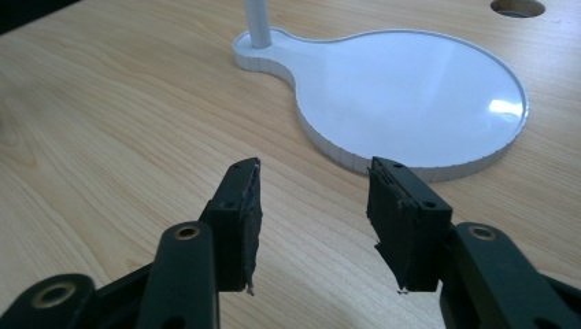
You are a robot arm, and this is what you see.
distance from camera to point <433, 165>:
7.2 in
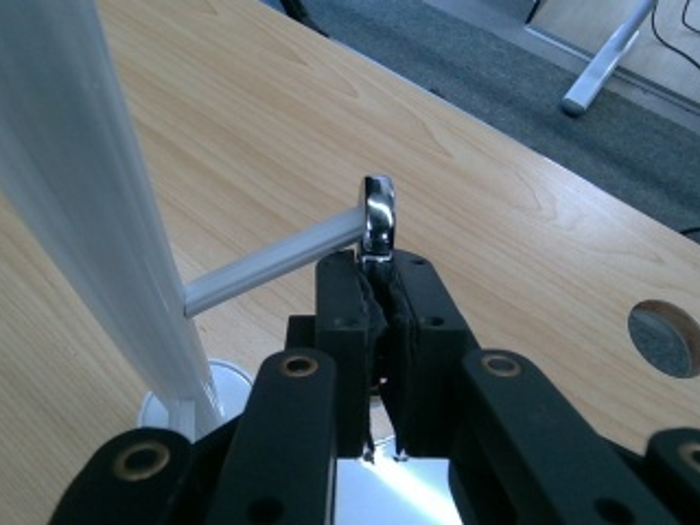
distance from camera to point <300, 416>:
2.4 in
